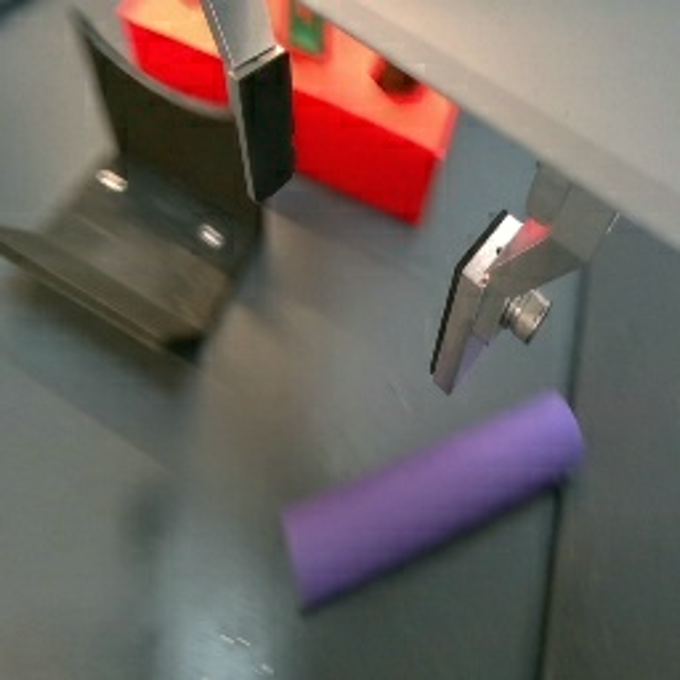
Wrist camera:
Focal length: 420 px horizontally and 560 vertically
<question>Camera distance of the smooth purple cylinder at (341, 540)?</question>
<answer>approximately 17.2 cm</answer>
